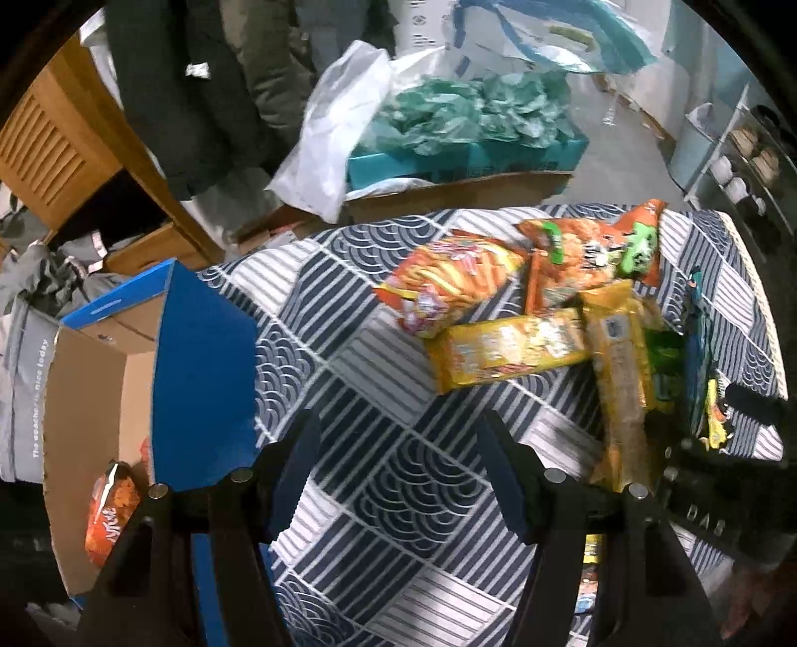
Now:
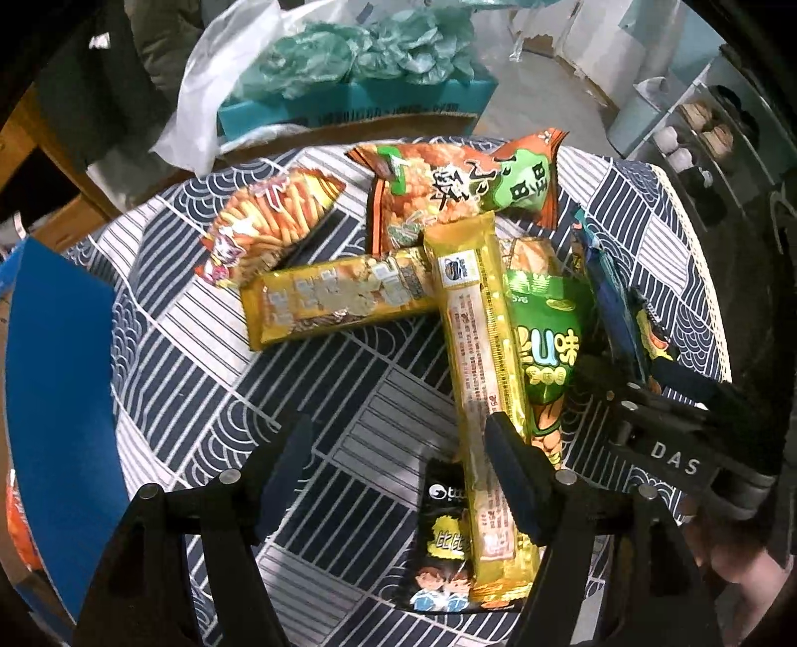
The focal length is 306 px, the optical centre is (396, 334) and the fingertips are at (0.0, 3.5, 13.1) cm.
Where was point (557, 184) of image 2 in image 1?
[658, 248]
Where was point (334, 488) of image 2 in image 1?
[492, 514]
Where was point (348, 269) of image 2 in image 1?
[521, 326]
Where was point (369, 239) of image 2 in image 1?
[524, 298]
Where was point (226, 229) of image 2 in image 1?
[431, 287]
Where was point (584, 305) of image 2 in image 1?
[681, 352]
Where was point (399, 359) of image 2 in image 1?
[551, 401]
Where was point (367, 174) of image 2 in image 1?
[522, 242]
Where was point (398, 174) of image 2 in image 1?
[558, 247]
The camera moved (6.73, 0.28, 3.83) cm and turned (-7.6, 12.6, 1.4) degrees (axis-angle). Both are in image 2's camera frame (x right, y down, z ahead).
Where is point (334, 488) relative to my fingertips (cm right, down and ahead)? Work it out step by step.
In image 1: (492, 514)
Lens distortion: too large to triangulate
Estimated depth: about 16.9 cm
Right of the camera: about -3.8 cm
Down from the camera: about 9.5 cm
Offset = (right, down, depth) - fingertips = (-3.8, 9.5, 16.9) - (0.0, 3.5, 13.1) = (-3.8, 6.0, 3.8) cm
Between the fingers? no
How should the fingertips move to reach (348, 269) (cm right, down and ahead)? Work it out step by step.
In image 1: (521, 326)
Lens distortion: too large to triangulate
Estimated depth: about 17.0 cm
Right of the camera = (x - centre x) * depth / focal length = (348 - 396) * 17.0 / 306 = -2.7 cm
Down from the camera = (y - centre y) * depth / focal length = (269 - 334) * 17.0 / 306 = -3.6 cm
Offset = (right, down, depth) - fingertips = (-2.7, -3.6, 17.0) - (0.0, 3.5, 13.1) = (-2.7, -7.1, 3.9) cm
Between the fingers? no
